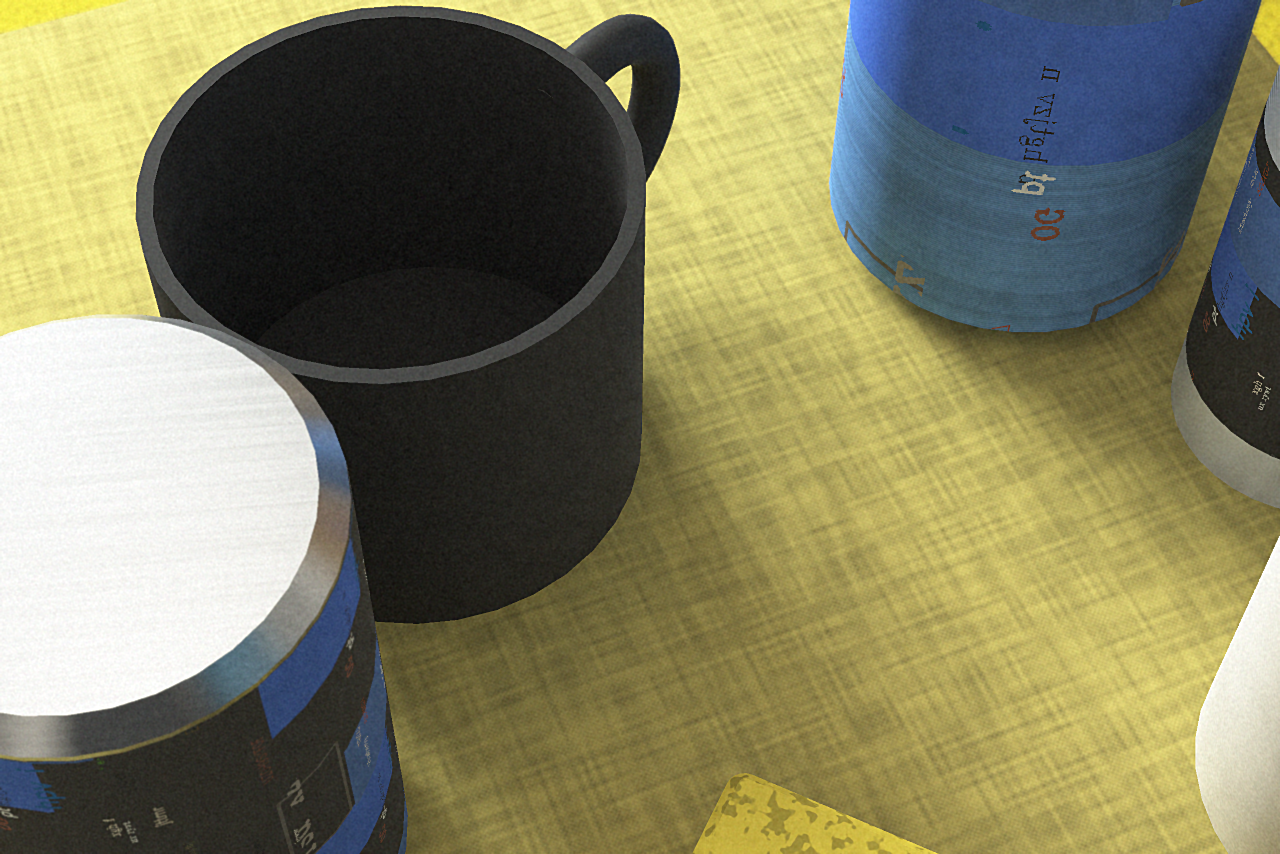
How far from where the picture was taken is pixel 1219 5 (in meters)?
0.38

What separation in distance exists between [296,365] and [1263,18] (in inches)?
62.00

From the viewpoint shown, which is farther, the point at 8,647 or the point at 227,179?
the point at 227,179

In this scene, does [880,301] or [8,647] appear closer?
[8,647]

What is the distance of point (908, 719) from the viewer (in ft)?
1.32

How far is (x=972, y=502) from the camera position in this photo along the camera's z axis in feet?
1.41

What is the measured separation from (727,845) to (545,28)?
0.746 feet

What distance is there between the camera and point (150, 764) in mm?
284

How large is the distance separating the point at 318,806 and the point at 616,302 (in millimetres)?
103

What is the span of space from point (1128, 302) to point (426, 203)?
14.8 cm

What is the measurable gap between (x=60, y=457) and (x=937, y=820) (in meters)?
0.17

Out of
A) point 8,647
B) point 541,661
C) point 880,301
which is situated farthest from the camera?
point 880,301

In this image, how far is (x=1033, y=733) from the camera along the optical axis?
0.40 m

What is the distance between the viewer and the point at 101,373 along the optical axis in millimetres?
310

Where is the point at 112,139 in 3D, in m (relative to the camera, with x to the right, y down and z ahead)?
(-0.120, -0.065, 0.487)

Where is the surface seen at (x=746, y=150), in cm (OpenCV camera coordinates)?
(2.4, -6.3, 48.7)

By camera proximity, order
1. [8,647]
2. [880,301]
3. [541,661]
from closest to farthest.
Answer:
[8,647], [541,661], [880,301]

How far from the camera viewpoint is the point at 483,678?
1.332 feet

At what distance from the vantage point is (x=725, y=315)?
1.504 feet

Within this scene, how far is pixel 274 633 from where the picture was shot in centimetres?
28.6

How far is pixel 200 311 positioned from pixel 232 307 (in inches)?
2.88

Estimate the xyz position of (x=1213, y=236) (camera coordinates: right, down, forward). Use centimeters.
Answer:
(12.6, -4.2, 47.3)

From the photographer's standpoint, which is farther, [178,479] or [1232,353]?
[1232,353]
